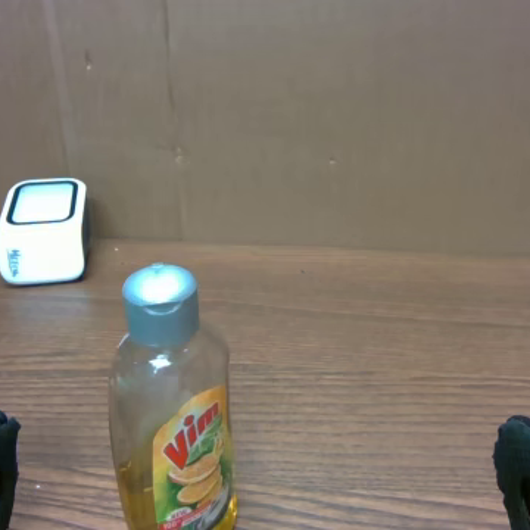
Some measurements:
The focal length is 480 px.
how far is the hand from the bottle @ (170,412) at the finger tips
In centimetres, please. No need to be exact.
12 cm.
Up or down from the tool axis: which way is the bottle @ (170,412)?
Down.
